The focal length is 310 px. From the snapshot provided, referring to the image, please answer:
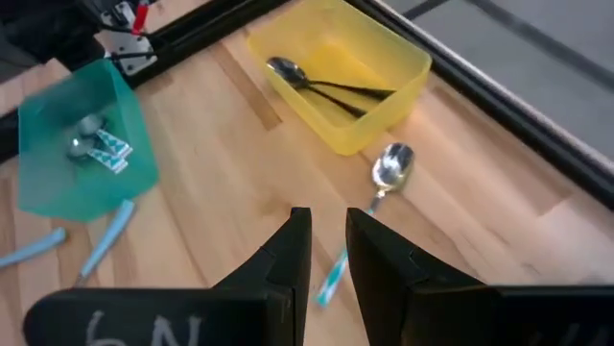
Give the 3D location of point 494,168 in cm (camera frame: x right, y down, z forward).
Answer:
(18.9, -0.2, 30.9)

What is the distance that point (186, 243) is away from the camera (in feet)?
1.094

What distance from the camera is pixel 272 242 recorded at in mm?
78

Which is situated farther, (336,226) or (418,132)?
(418,132)

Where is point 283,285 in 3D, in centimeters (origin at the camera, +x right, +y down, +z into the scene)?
(-0.4, 2.2, 5.9)

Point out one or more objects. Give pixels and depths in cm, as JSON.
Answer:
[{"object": "glossy blue-handled spoon", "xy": [385, 183], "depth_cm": 31.3}]

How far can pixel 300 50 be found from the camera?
429mm

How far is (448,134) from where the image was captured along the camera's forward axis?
336mm

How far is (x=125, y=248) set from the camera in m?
0.344

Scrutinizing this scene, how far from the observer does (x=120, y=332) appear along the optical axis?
34 millimetres

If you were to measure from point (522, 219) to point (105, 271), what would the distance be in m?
0.423

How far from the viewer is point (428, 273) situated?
64mm

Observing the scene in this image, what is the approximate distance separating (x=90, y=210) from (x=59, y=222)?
2.42 inches

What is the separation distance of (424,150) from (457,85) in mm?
93

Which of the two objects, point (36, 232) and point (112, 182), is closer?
point (112, 182)

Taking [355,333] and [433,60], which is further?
[433,60]

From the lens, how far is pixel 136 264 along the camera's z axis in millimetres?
332

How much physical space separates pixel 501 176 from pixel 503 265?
8.7 centimetres
